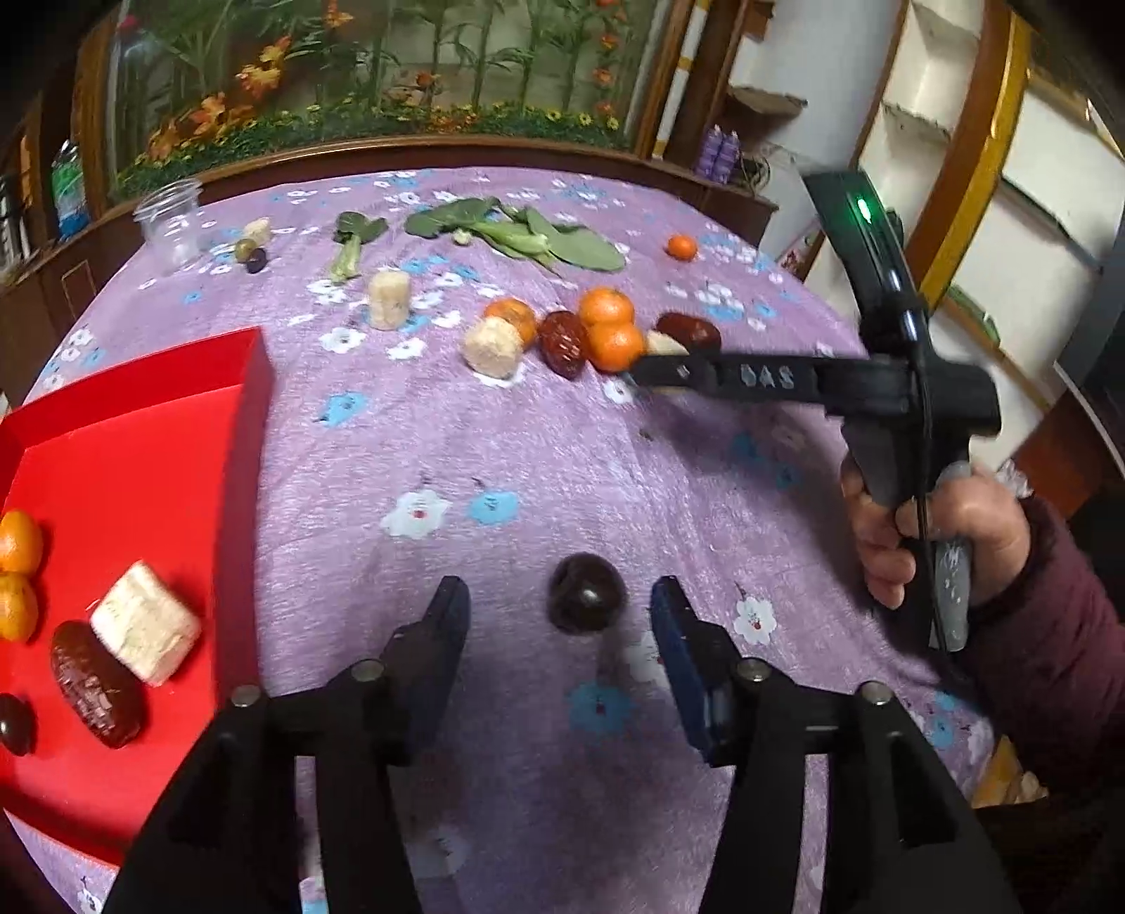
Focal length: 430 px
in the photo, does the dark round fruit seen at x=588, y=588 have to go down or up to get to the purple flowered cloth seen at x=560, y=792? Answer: down
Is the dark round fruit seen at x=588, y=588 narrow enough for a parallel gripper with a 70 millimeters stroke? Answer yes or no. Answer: yes
